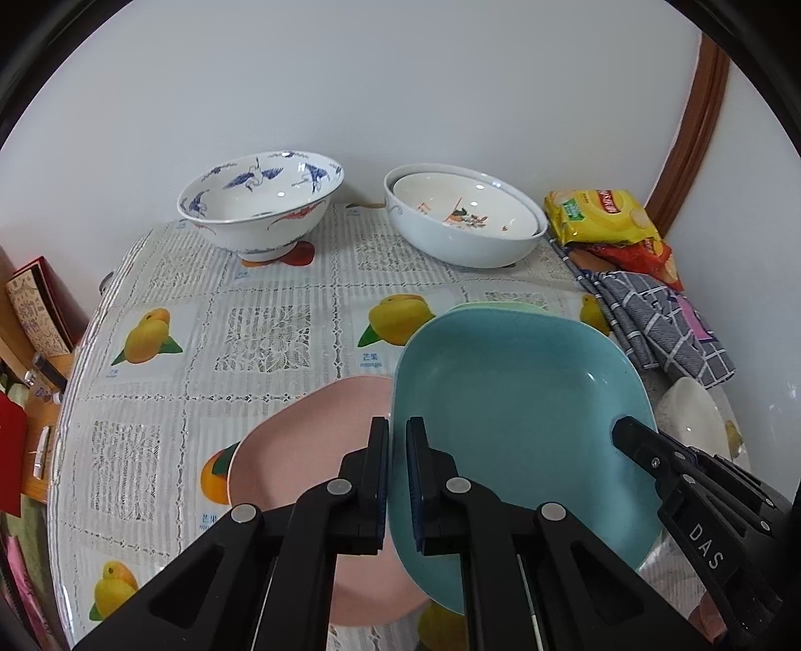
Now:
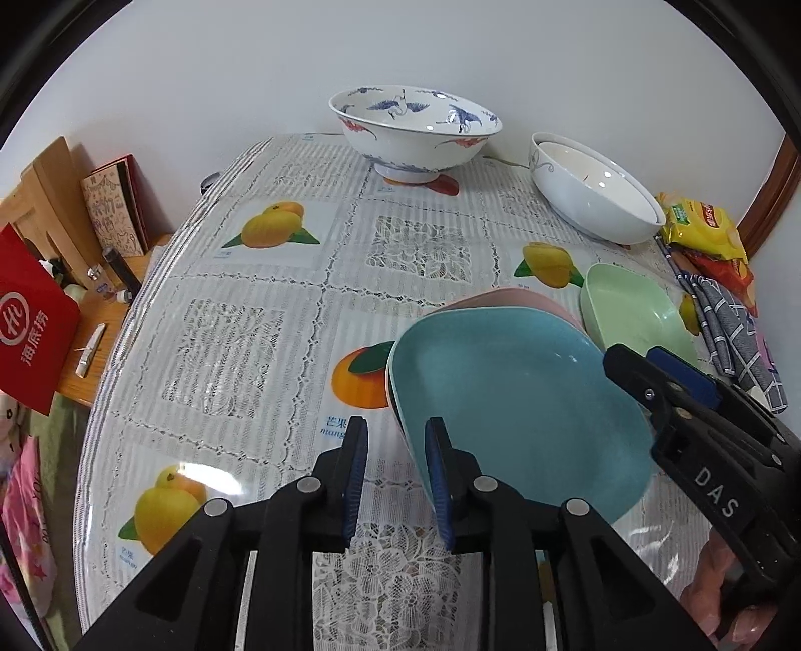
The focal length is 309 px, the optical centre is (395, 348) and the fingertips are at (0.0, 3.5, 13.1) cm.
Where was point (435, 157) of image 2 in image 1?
[273, 236]
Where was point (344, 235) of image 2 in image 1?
[202, 338]
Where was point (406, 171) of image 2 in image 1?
[254, 253]
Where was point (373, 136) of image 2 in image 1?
[213, 233]
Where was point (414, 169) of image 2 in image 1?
[260, 251]
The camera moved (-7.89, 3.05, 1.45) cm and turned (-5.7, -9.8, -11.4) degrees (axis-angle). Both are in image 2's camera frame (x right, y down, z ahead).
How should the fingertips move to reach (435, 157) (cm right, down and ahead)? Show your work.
Match in image 1: (273, 236)
Lens distortion: too large to triangulate
Estimated depth ≈ 23.6 cm
Right of the camera ≈ 3.6 cm
Down from the camera ≈ -17.1 cm
From the fingertips = (right, down, depth) − fingertips = (3.6, -17.1, 23.6) − (0.0, 3.5, 13.1) = (3.6, -20.6, 10.5) cm
Between the fingers? no
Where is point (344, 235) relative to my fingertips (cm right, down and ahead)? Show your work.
Match in image 1: (202, 338)
Lens distortion: too large to triangulate
Estimated depth ≈ 24.0 cm
Right of the camera ≈ -4.2 cm
Down from the camera ≈ -9.3 cm
From the fingertips = (right, down, depth) − fingertips = (-4.2, -9.3, 24.0) − (0.0, 3.5, 13.1) = (-4.2, -12.8, 10.9) cm
Between the fingers? no
